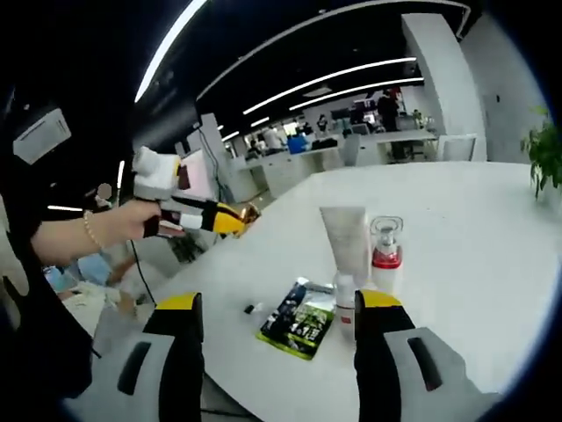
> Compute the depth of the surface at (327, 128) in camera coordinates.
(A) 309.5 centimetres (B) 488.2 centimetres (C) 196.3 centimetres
(B) 488.2 centimetres
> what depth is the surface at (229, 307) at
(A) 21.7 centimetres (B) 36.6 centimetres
(B) 36.6 centimetres
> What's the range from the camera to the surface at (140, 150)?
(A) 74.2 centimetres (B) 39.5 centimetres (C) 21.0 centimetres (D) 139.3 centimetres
(C) 21.0 centimetres
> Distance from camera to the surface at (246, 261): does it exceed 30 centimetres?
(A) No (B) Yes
(B) Yes
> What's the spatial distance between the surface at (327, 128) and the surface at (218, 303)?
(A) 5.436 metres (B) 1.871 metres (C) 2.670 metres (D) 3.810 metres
(A) 5.436 metres
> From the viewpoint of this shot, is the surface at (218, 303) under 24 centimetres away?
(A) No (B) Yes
(A) No
